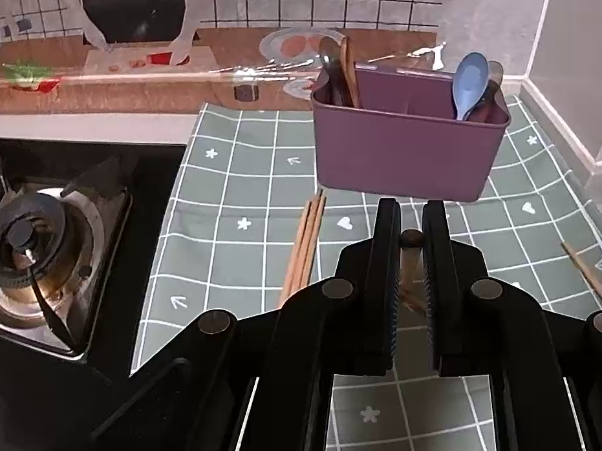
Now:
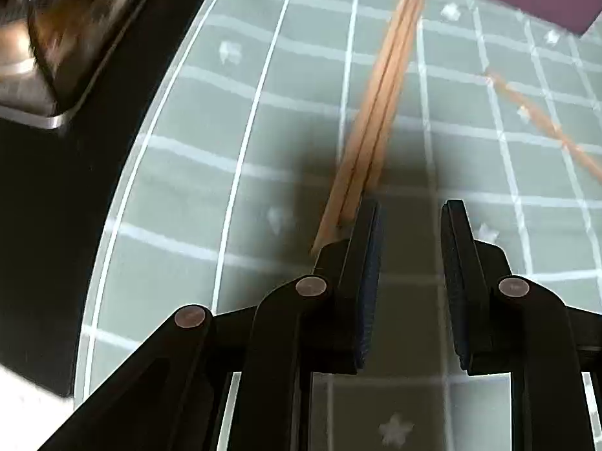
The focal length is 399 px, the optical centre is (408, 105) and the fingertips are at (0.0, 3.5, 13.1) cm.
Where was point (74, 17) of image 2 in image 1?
[67, 275]
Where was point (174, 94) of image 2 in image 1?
[148, 336]
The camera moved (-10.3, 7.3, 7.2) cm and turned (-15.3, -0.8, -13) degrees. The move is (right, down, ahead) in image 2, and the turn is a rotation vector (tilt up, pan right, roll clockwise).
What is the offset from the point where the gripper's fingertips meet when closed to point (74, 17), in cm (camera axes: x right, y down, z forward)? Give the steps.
Match in image 1: (67, 275)
Lens distortion: too large to triangulate
Depth by eye ~ 19.0 cm
Right of the camera ~ -22.1 cm
Down from the camera ~ -5.9 cm
Offset = (right, down, depth) - fingertips = (-22.1, -5.9, 19.0) - (0.0, 3.5, 13.1) = (-22.1, -9.4, 5.9) cm
Between the fingers? no
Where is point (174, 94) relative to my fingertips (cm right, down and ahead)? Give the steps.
Match in image 1: (148, 336)
Lens distortion: too large to triangulate
Depth by eye ~ 18.5 cm
Right of the camera ~ -12.4 cm
Down from the camera ~ -0.6 cm
Offset = (right, down, depth) - fingertips = (-12.4, -0.6, 18.5) - (0.0, 3.5, 13.1) = (-12.4, -4.1, 5.4) cm
Between the fingers? no
